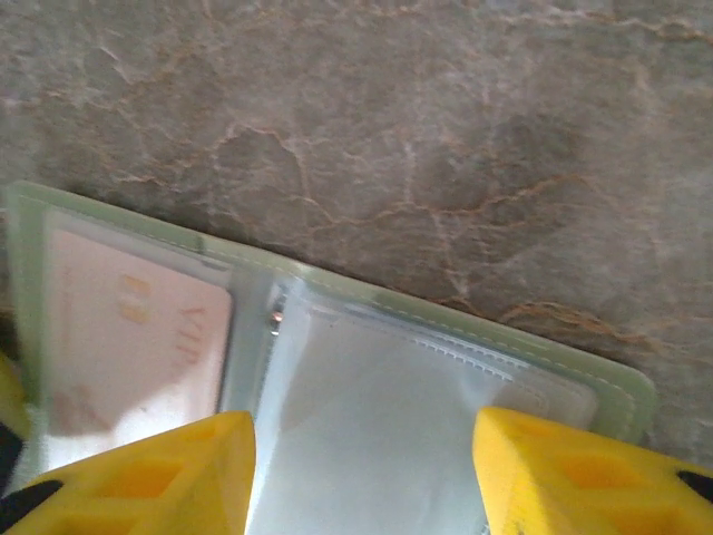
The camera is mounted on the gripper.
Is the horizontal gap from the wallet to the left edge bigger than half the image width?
No
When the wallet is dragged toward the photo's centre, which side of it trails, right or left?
Left
